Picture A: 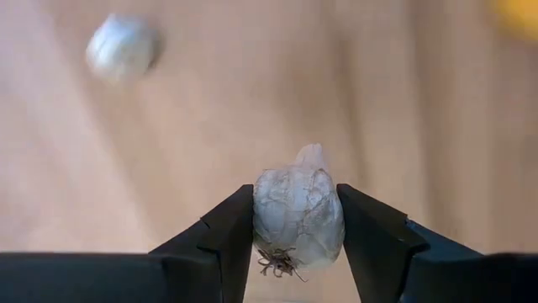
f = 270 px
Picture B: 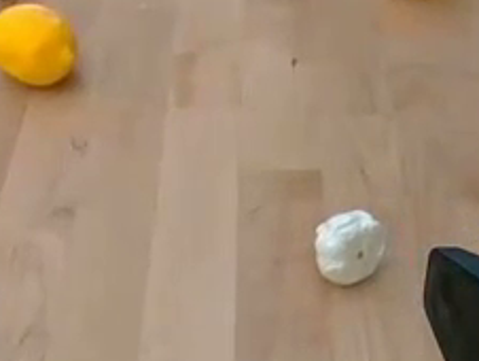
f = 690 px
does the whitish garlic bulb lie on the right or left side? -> right
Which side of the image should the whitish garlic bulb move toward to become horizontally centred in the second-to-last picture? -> right
